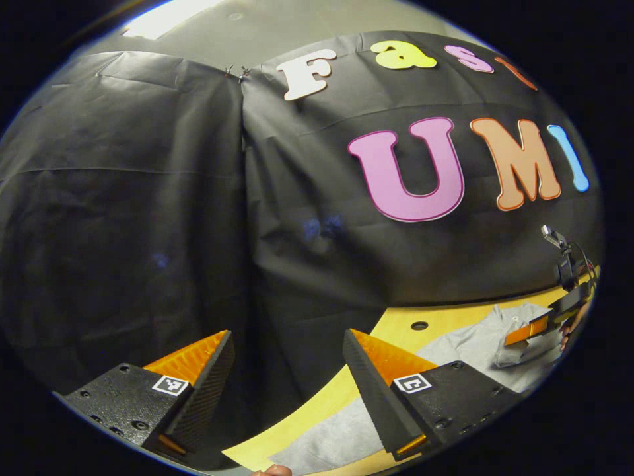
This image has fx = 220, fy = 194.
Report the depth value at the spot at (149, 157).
I'd estimate 33.4 cm.
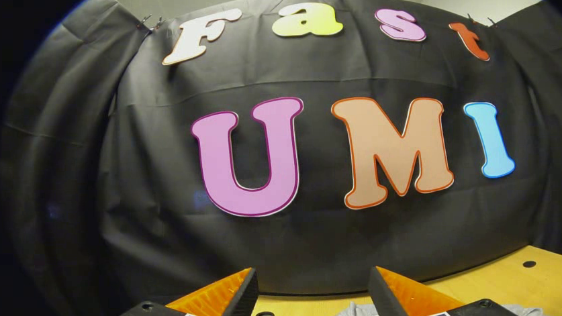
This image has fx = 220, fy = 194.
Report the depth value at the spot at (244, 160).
I'd estimate 54.9 cm.
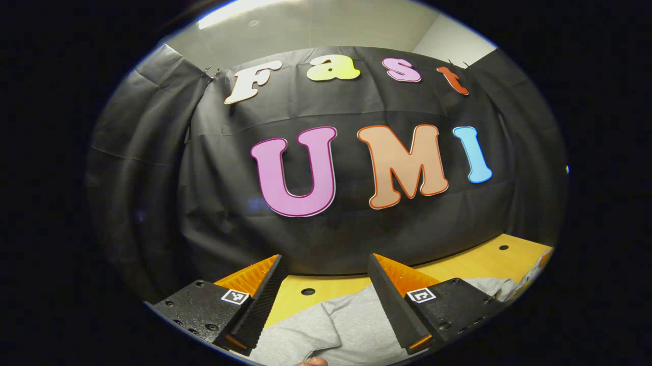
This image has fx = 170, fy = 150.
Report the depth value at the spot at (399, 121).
I'd estimate 51.5 cm.
